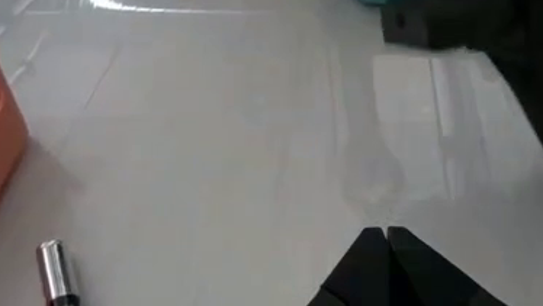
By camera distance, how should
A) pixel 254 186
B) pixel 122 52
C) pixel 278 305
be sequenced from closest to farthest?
pixel 278 305 < pixel 254 186 < pixel 122 52

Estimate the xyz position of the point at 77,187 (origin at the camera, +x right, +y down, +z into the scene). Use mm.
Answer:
(-111, 21, 291)

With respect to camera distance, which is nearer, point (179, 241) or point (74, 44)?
point (179, 241)

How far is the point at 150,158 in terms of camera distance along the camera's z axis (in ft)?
0.981

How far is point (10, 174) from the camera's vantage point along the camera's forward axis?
0.305 m

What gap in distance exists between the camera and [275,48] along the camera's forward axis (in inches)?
14.26

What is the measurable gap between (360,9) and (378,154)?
0.531 ft

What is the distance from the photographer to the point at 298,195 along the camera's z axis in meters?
0.265

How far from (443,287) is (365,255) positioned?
0.018 m

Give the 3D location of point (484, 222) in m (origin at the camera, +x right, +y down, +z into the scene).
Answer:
(0.113, 0.037, 0.235)

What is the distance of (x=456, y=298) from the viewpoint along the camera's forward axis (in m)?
0.066

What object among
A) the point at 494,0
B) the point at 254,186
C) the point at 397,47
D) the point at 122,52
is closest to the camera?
the point at 494,0

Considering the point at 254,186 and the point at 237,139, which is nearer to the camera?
the point at 254,186

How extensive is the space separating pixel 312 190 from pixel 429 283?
194mm

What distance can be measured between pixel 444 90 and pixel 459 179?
3.08 inches

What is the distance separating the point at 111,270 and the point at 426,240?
0.161m

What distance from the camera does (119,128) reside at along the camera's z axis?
1.054 feet

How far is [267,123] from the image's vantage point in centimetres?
30.7

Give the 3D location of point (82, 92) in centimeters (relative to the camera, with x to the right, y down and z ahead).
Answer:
(-13.0, -4.2, 35.2)

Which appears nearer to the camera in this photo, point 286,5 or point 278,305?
point 278,305

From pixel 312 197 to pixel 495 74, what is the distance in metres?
0.164

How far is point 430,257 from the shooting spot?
0.083 metres

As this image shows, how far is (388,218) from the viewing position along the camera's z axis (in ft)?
0.806
